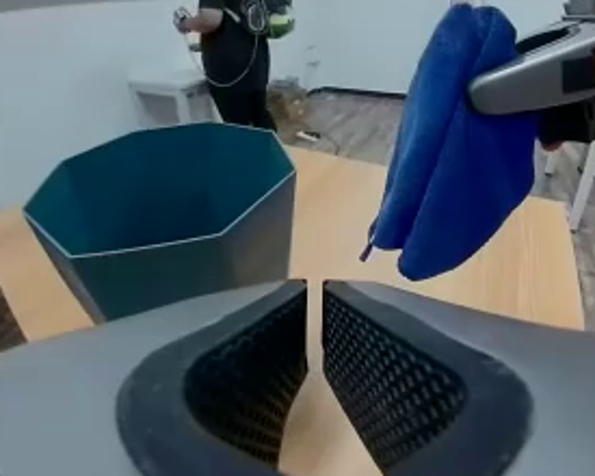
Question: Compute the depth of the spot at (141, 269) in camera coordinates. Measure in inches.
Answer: 8.2in

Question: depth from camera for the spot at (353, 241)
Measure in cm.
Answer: 65.1cm

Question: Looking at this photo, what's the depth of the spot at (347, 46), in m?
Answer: 3.811m

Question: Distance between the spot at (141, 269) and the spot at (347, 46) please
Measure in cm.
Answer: 448.2cm

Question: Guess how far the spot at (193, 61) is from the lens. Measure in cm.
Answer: 241.8cm

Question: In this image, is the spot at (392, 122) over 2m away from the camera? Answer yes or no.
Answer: yes

